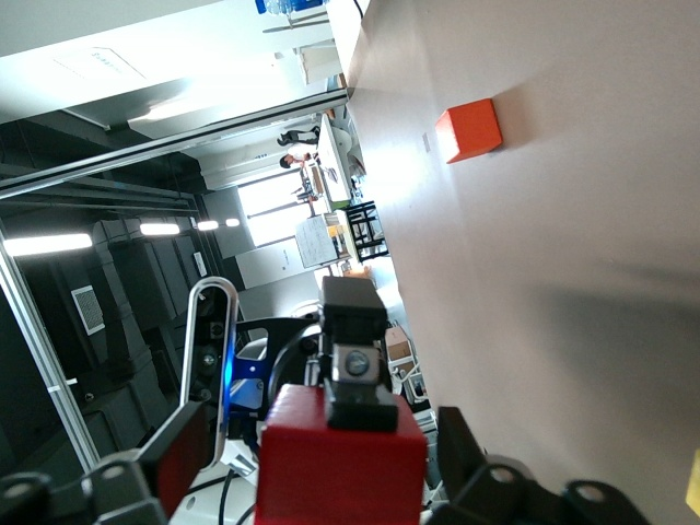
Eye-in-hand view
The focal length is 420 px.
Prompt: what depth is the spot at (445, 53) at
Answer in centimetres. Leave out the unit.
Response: 49.6

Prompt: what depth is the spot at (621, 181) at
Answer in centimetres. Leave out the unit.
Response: 28.1

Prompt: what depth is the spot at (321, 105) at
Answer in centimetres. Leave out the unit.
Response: 129.1

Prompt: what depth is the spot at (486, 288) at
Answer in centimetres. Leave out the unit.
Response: 58.2

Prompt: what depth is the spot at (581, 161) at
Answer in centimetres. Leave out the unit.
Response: 31.5

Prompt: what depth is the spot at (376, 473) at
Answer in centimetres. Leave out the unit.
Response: 9.4

